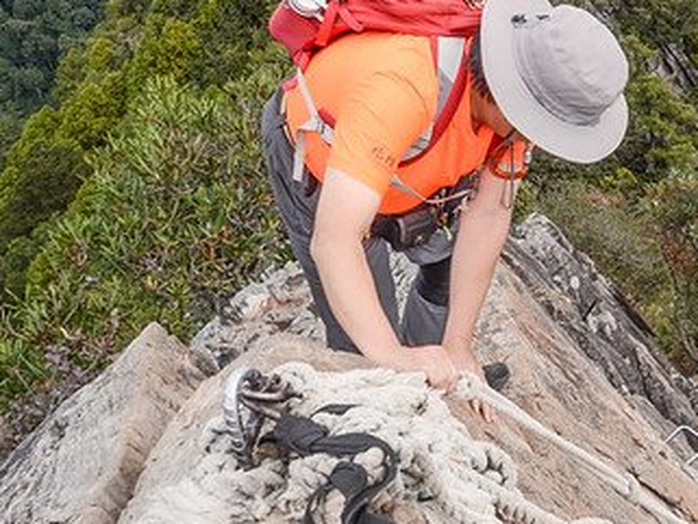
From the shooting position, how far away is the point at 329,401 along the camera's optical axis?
10.5ft

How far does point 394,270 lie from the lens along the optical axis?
19.8ft

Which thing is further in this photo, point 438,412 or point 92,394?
point 92,394

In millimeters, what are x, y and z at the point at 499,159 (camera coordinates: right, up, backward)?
(601, 409, -3763)

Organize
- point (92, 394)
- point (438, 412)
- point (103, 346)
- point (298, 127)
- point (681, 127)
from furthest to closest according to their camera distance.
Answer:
point (681, 127), point (103, 346), point (92, 394), point (298, 127), point (438, 412)

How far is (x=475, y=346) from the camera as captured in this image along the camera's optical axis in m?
5.15

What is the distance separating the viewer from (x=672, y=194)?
11.1 meters

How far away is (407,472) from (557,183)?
47.6 feet

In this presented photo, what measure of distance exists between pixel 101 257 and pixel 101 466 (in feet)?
28.3

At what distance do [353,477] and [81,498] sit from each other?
5.40 feet

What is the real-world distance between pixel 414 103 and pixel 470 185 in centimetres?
79

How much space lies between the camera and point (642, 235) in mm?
13331

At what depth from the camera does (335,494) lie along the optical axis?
287 centimetres

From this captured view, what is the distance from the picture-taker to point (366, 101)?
10.4ft

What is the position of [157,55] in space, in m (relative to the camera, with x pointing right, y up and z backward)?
(-4.77, 5.29, -24.92)

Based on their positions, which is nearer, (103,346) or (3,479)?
(3,479)

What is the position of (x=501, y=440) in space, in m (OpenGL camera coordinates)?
(0.62, -0.71, -3.85)

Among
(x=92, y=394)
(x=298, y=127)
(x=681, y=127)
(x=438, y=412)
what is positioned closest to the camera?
(x=438, y=412)

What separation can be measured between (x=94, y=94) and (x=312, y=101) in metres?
25.1

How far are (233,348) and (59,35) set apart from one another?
6500cm

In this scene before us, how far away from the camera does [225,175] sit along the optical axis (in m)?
12.1

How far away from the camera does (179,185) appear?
12.0 m

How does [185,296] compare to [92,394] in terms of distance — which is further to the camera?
[185,296]
